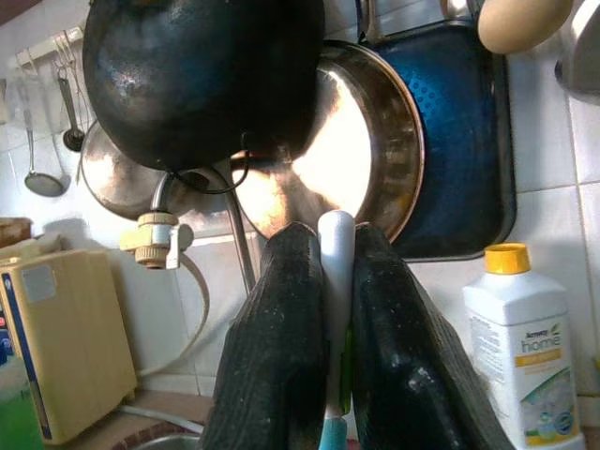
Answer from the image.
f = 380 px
> Can you tell how far point 22,115 is from the camera, in mm? Roughly is fine. Say it as you would aloud.
Seven hundred forty millimetres.
> Can you tell how far the blue pan at 459,140 is from the camera, in mm? Roughly is fine. Say it as you would aloud.
Three hundred eighty-eight millimetres.
> Can you tell how far the white stick-like handle at 336,272 is from the camera, in mm? Roughly is fine. Say it as you would aloud.
Seventy-eight millimetres.
> Can you tell how far point 40,125 is from the camera, in mm? Roughly is fine. Say it as you would aloud.
Seven hundred twenty-five millimetres.
> Can you tell how far point 374,97 is from the camera, in mm? Roughly is fine. Say it as you would aloud.
Three hundred eighty-five millimetres.
> Can you tell how far point 50,181 is from the camera, in mm? Roughly is fine. Say it as you would aloud.
Seven hundred fourteen millimetres.
> Which of point 164,227 or point 180,194 is the shorter distance from the camera?
Point 164,227.
> Based on this photo, what's the distance between the white stick-like handle at 336,272 and the blue pan at 459,140, in mm? Roughly is fine. Say it as you would aloud.
Three hundred sixty millimetres.
